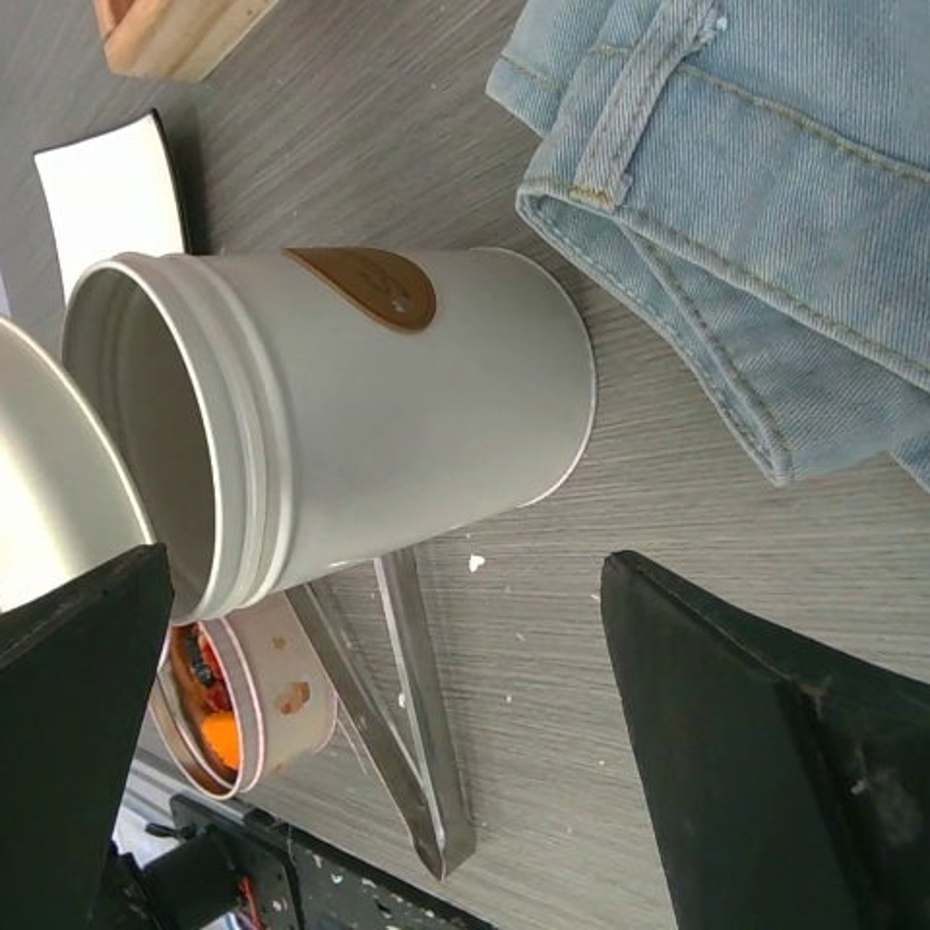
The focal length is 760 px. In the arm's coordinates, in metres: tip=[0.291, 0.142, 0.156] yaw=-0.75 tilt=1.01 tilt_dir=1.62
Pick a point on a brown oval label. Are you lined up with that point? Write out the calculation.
Brown oval label: pixel (380, 281)
Spot straight below the gripper: (730, 457)
Gap right in the image ≈ -0.071 m
Gap up in the image ≈ 0.054 m
Image right, in the arm's axes = (cos(yaw), sin(yaw)) = (cos(-0.75), sin(-0.75)) = (0.732, -0.682)
Image up, in the arm's axes = (-sin(yaw), cos(yaw)) = (0.682, 0.732)
Move = gap right × image right + gap up × image up = -0.071 × (0.732, -0.682) + 0.054 × (0.682, 0.732) = (-0.015, 0.088) m
Goal = tip + move = (0.291, 0.142) + (-0.015, 0.088) = (0.276, 0.230) m
Distance to move = √((-0.015)² + 0.088²) = 0.089 m
Lined up (within 0.02 m)? 0.089 ≥ 0.02, so no
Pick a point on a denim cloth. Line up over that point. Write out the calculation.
Denim cloth: pixel (789, 179)
Spot straight below the gripper: (730, 457)
Gap right in the image ≈ 0.022 m
Gap up in the image ≈ 0.079 m
Image right, in the arm's axes = (cos(yaw), sin(yaw)) = (cos(-0.75), sin(-0.75)) = (0.732, -0.682)
Image up, in the arm's axes = (-sin(yaw), cos(yaw)) = (0.682, 0.732)
Move = gap right × image right + gap up × image up = 0.022 × (0.732, -0.682) + 0.079 × (0.682, 0.732) = (0.070, 0.043) m
Goal = tip + move = (0.291, 0.142) + (0.070, 0.043) = (0.361, 0.185) m
Distance to move = √(0.070² + 0.043²) = 0.082 m
Already lined up (within 0.02 m)? 0.082 ≥ 0.02, so no
